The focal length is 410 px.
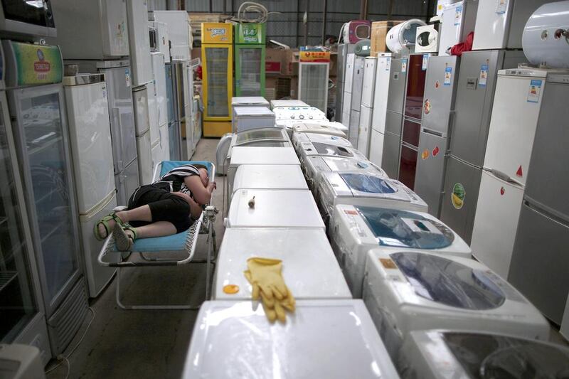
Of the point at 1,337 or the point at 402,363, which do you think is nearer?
the point at 402,363

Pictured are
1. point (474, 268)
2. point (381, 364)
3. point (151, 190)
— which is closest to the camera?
point (381, 364)

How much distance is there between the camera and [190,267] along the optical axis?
3.58m

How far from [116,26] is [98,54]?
35cm

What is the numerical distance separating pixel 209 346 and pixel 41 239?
166 centimetres

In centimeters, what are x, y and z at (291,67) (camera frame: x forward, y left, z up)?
(1070, -18, 315)

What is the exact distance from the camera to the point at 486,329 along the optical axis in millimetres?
1385

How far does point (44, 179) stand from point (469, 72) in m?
3.54

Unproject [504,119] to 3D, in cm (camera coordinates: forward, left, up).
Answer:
(326, -174, 56)

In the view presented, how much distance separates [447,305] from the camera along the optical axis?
1424mm

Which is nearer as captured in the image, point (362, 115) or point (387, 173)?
point (387, 173)

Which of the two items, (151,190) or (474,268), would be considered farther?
(151,190)

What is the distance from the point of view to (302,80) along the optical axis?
8.82 metres

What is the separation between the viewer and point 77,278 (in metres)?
2.77

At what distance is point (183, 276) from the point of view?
3.42 metres

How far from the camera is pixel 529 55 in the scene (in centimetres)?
300

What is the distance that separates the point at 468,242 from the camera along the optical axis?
150 inches

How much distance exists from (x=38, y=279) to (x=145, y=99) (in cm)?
241

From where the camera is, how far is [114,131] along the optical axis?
11.1 feet

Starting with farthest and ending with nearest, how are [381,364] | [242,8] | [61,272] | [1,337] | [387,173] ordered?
[242,8], [387,173], [61,272], [1,337], [381,364]

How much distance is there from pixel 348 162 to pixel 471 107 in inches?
57.4

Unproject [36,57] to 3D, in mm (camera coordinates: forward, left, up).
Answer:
(2117, 1271, 678)

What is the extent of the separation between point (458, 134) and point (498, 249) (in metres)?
1.21
